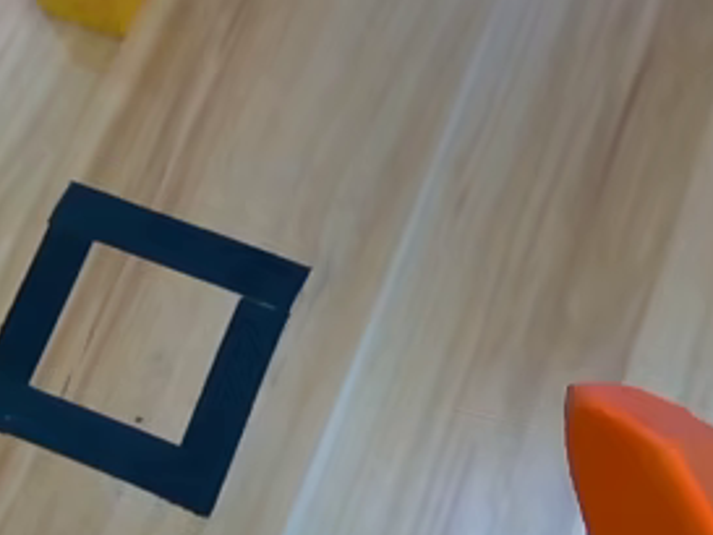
Ranking point column 56, row 525 and point column 698, row 144 by distance from the camera, which comes out farther?
point column 698, row 144
Point column 494, row 262 is how far from point column 544, row 92?
7.4 cm
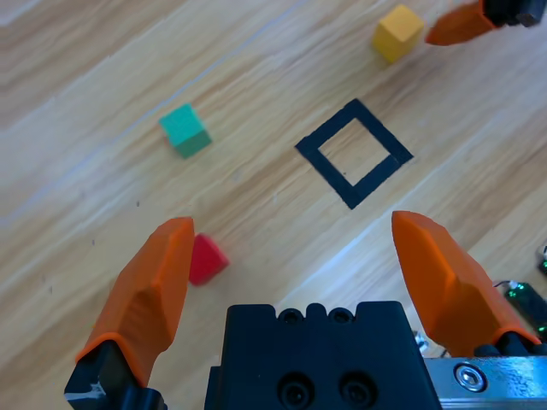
Ranking point column 350, row 108 and point column 240, row 313 by distance from the camera, which comes out farther?
point column 350, row 108
Point column 514, row 237 is how far from point column 240, row 313?
40.9 cm
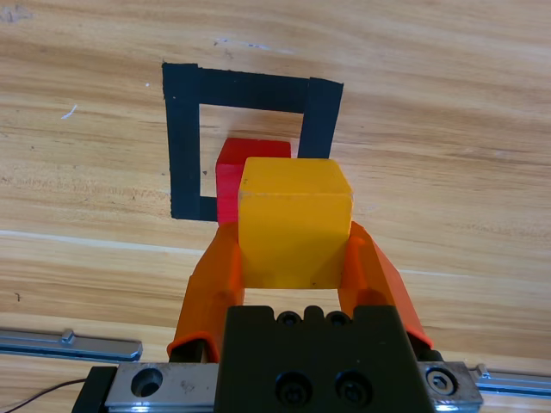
Ranking point column 320, row 274 and point column 59, row 200 by distance from the camera, which comes out farther?
point column 59, row 200
Point column 356, row 274 is how far from point column 320, row 274?
2.2 cm
